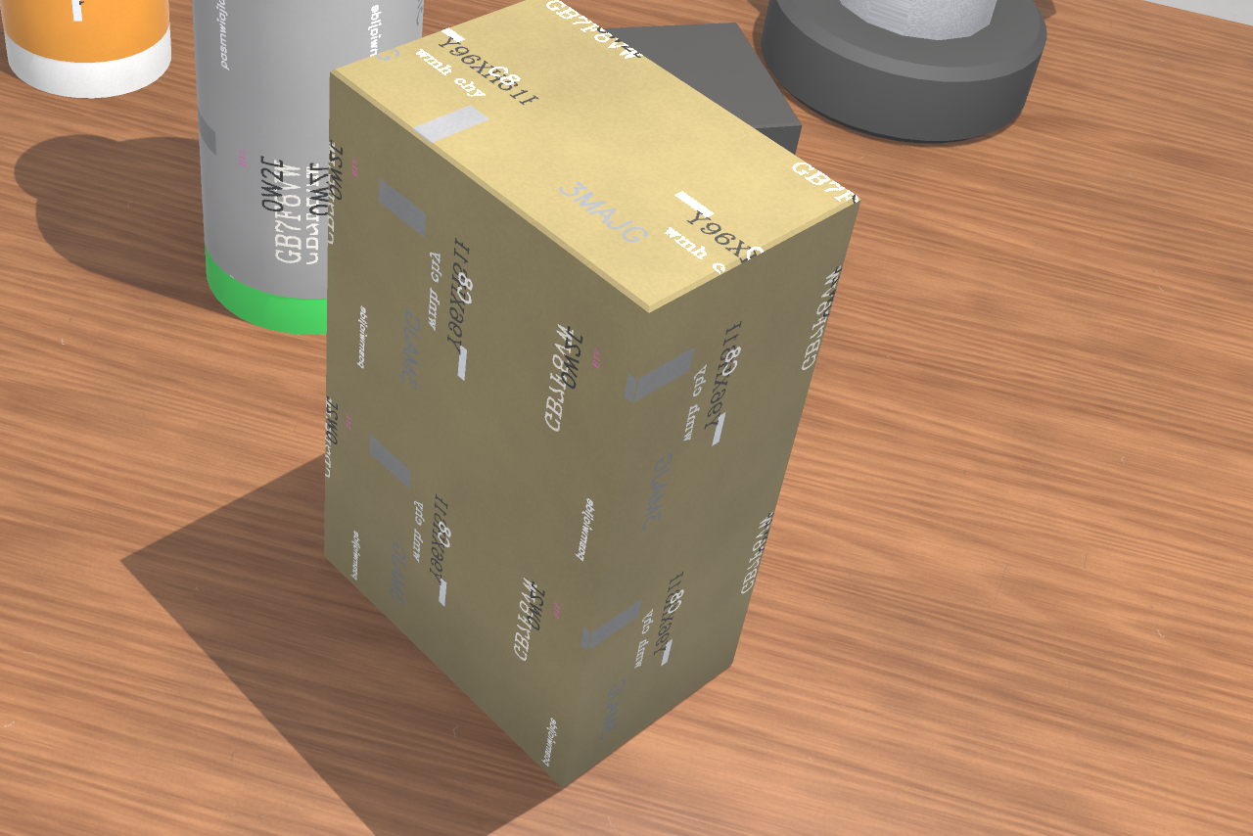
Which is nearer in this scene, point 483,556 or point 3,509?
point 483,556

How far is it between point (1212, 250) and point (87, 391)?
41.0 cm

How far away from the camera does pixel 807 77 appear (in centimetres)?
66.1

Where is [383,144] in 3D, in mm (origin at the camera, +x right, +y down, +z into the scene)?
(-52, -58, 359)

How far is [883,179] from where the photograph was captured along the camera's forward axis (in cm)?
64.3

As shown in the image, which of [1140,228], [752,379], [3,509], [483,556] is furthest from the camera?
[1140,228]

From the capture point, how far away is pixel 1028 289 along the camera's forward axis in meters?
0.604

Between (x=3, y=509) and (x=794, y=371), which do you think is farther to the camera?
(x=3, y=509)

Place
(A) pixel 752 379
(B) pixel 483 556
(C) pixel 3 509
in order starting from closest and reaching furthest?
(A) pixel 752 379 → (B) pixel 483 556 → (C) pixel 3 509

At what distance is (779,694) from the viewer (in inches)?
17.93

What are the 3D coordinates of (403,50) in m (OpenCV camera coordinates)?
(-0.049, -0.081, 0.371)

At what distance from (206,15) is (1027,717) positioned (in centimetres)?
30.0

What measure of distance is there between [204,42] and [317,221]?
61mm

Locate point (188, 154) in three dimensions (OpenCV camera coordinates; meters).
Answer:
(-0.155, -0.094, 0.597)

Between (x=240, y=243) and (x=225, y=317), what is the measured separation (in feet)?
0.102

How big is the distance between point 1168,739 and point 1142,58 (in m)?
0.378

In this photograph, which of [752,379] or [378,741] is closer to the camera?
[752,379]

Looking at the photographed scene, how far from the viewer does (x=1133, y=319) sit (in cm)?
59.9

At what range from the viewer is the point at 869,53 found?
642mm

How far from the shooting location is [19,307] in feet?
1.730

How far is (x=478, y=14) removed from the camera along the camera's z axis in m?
0.692

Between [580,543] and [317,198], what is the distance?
18.0 centimetres

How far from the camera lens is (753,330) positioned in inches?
13.88
